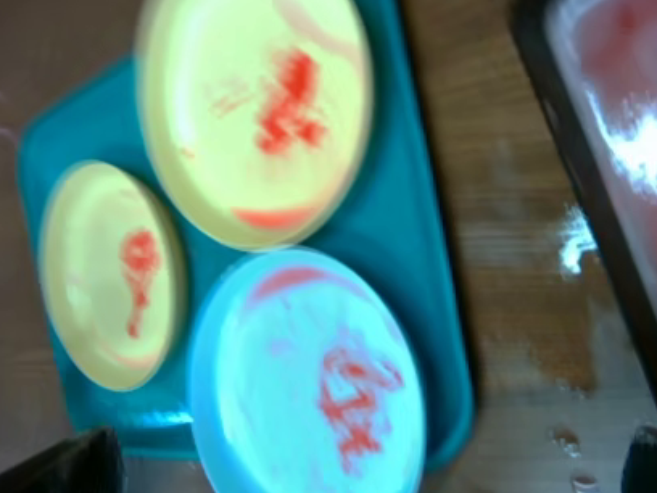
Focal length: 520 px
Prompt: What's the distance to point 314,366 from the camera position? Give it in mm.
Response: 322 mm.

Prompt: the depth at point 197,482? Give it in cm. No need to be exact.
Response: 42 cm.

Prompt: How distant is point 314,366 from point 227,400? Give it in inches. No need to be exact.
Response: 3 in.

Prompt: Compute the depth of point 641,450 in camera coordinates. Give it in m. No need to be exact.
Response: 0.08 m.

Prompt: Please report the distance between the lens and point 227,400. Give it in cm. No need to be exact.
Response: 37 cm.

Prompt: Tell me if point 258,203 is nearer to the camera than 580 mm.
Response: Yes.

